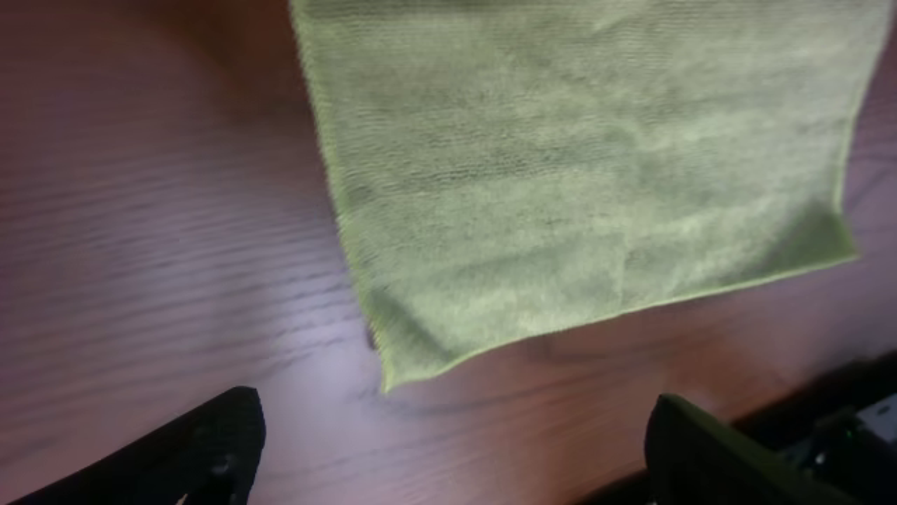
* **the cloth seen at [583, 147] lateral displacement (centimeters; count right as positive):** +6
* **gripper advance to level with the cloth seen at [583, 147] (centimeters):** 14
* **the cloth seen at [583, 147] vertical misalignment, end effector frame (centimeters; count up as positive):** +2
